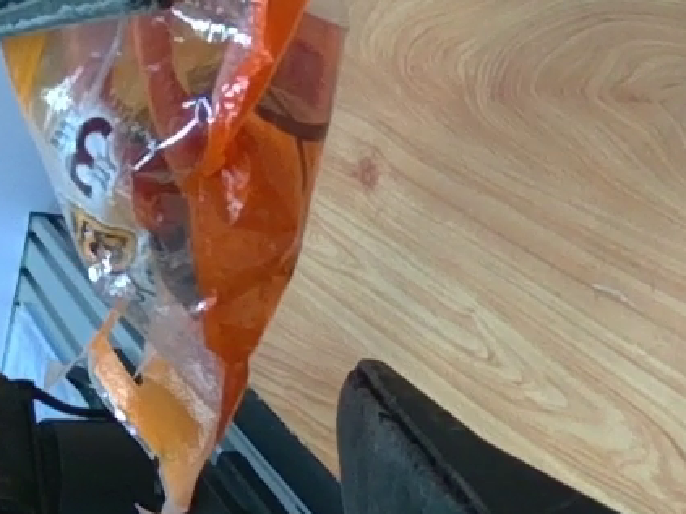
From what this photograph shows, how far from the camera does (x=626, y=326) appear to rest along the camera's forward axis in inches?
12.18

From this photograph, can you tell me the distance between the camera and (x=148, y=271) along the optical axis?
0.121m

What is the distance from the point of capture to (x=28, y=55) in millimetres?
127

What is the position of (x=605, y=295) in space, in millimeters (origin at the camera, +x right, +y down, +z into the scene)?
(73, 11, 317)

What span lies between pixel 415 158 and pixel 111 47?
0.282 m

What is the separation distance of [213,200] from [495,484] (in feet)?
0.136

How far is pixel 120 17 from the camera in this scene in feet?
0.372

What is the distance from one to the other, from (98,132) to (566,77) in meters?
0.239

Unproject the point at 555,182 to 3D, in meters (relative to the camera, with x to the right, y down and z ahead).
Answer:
(0.063, -0.023, 0.336)

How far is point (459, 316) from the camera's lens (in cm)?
36.7

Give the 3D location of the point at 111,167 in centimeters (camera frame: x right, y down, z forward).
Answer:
(-2.7, -1.0, 12.0)

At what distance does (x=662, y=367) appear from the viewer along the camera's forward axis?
0.298 meters

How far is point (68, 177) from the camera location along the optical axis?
0.124m

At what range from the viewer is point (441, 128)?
0.384 metres

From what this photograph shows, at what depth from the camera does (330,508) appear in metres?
0.426

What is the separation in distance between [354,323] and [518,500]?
1.055 feet

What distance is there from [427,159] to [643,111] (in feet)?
0.310

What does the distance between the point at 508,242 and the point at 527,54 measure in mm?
61
